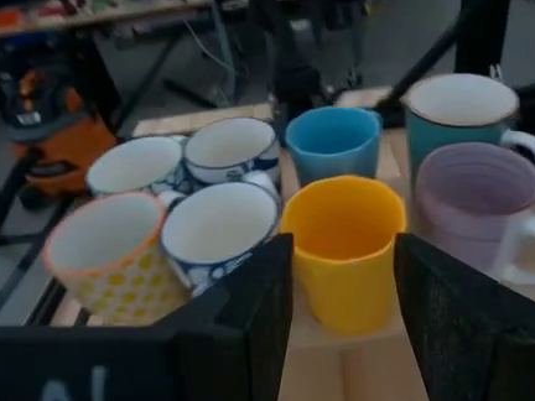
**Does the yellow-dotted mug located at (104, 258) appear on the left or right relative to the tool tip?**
left

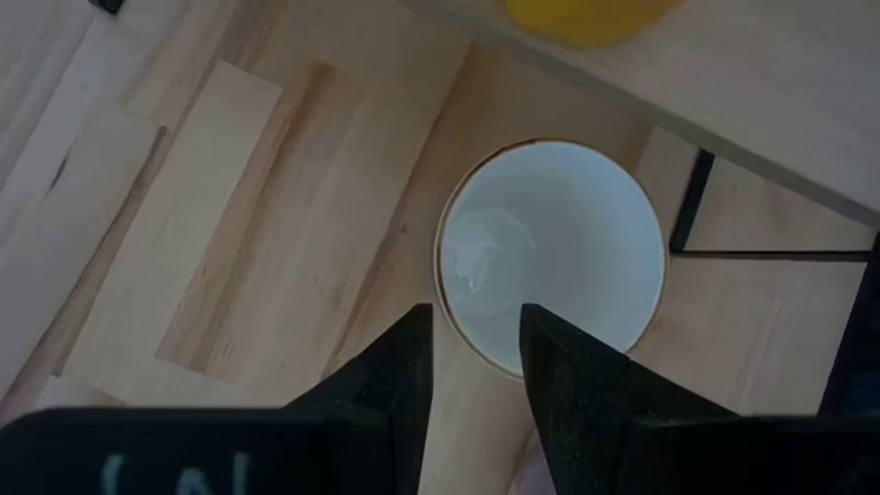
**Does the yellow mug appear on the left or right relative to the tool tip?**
right

